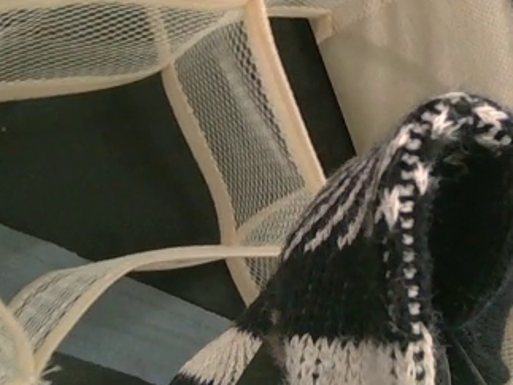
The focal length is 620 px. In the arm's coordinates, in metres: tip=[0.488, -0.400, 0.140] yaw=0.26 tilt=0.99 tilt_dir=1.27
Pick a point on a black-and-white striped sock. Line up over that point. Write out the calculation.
Black-and-white striped sock: at (391, 276)
Where the gripper would land: (357, 347)
Error right in the image ≈ -0.022 m, ignoring height (the point only appears right of the landing spot because of the viewpoint)
Error up in the image ≈ 0.008 m
Image right, in the arm's axes = (cos(yaw), sin(yaw)) = (cos(0.26), sin(0.26)) = (0.966, 0.257)
Image up, in the arm's axes = (-sin(yaw), cos(yaw)) = (-0.257, 0.966)
Move = error right × image right + error up × image up = -0.022 × (0.966, 0.257) + 0.008 × (-0.257, 0.966) = (-0.023, 0.002) m
New position = tip + move = (0.488, -0.400) + (-0.023, 0.002) = (0.465, -0.398) m
Length of the move = √((-0.023)² + 0.002²) = 0.023 m
Already lined up (within 0.02 m)? 0.023 ≥ 0.02, so no
